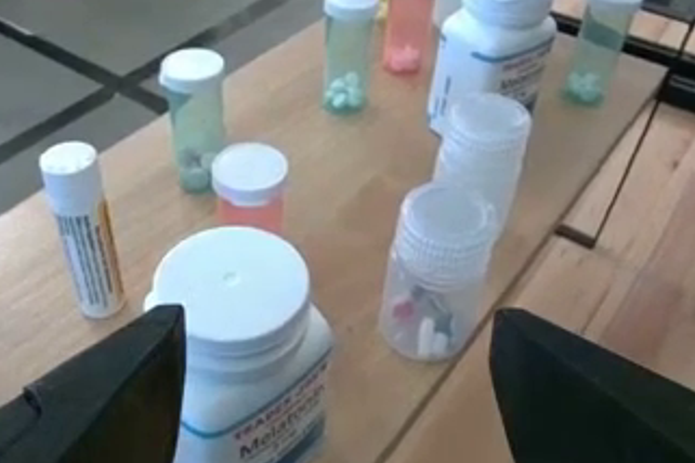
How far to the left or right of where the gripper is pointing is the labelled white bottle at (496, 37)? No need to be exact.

right 8 cm

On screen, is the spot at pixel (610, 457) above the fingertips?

no

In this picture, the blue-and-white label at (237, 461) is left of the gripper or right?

left

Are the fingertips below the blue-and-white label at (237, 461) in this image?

no

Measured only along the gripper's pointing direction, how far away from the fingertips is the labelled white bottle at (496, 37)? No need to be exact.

roughly 23 cm

